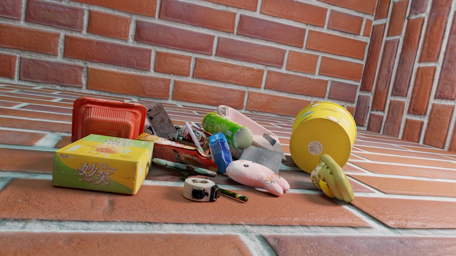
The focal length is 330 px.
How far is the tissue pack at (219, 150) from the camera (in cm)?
90.8
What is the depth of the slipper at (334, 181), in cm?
83.9
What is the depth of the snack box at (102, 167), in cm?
70.6
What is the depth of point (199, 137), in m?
1.08
